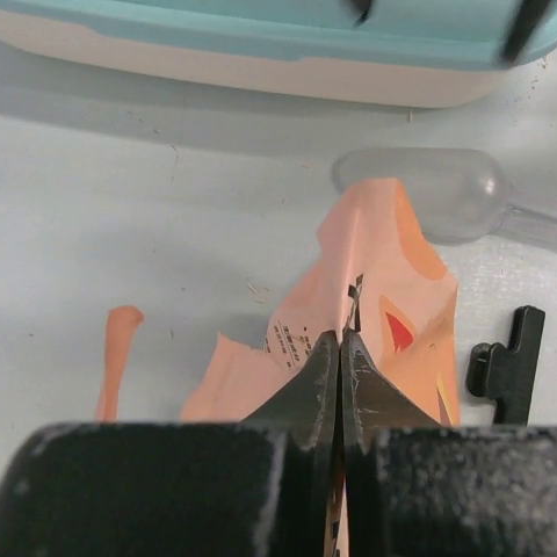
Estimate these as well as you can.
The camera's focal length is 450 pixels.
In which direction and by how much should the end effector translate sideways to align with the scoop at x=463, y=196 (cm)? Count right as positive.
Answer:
+8.3
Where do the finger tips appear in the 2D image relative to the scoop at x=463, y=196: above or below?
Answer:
below
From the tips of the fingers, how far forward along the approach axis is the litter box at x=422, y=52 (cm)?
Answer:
18.0
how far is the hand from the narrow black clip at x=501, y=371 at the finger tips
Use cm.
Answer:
18.5
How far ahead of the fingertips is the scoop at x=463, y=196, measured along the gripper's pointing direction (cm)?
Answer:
15.9
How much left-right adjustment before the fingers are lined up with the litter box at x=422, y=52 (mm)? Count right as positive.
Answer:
+46
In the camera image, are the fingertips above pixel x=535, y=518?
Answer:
yes
